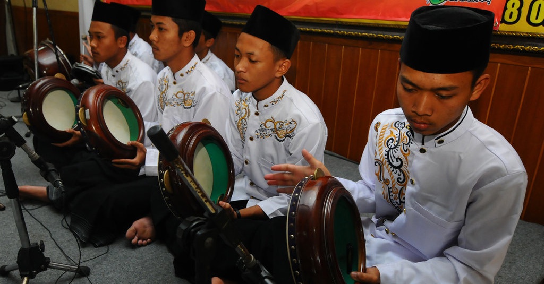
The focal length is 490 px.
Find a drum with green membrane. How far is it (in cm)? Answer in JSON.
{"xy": [211, 169], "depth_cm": 176.4}
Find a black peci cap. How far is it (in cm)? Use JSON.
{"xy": [447, 40], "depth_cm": 128.3}
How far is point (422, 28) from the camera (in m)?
1.303
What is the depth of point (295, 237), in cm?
119.1
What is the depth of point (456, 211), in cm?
140.4
